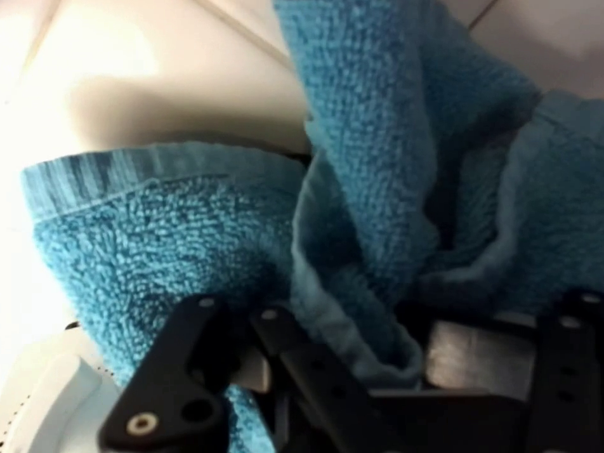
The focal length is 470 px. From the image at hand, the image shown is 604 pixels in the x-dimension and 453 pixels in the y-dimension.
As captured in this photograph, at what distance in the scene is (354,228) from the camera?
5.15 inches

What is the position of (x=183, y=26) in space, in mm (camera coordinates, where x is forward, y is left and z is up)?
(141, 37, 61)

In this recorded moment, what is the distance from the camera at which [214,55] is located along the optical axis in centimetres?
15.0

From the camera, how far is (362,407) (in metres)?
0.082

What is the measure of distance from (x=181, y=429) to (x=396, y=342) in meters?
0.064

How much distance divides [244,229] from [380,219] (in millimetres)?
38

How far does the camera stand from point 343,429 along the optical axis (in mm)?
77

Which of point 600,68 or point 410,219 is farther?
point 600,68

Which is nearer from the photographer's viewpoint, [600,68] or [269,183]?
[269,183]

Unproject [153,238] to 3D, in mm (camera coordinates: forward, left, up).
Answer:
(129, 42, -3)

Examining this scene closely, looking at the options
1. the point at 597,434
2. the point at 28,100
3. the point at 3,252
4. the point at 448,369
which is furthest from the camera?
the point at 3,252

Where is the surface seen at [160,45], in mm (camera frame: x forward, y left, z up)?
(144, 44, 56)

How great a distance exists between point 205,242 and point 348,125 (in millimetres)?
51

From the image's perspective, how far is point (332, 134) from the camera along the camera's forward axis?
120 millimetres

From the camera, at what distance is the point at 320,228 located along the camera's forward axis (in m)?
0.130

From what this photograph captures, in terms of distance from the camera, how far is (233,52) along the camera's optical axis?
151 millimetres

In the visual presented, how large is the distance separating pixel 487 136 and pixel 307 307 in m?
0.080

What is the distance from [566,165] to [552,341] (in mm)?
58

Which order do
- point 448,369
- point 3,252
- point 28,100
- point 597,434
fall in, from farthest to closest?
1. point 3,252
2. point 28,100
3. point 448,369
4. point 597,434

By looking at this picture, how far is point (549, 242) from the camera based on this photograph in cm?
13.5

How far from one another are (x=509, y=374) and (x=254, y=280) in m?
0.070

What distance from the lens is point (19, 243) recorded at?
18.4 centimetres

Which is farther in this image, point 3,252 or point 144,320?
point 3,252
